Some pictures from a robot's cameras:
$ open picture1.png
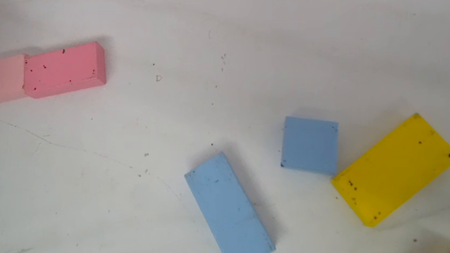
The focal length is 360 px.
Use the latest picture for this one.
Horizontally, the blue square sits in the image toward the right.
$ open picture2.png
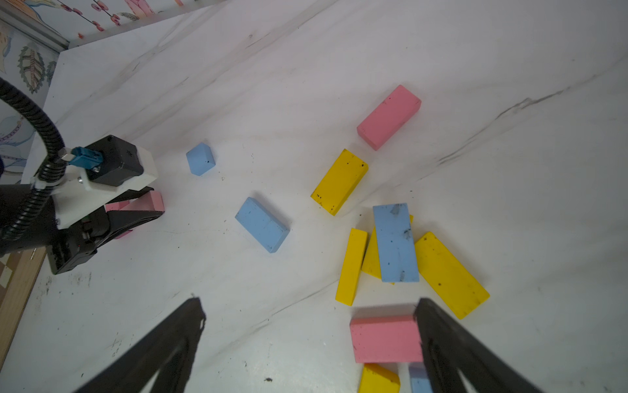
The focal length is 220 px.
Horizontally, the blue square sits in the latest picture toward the left.
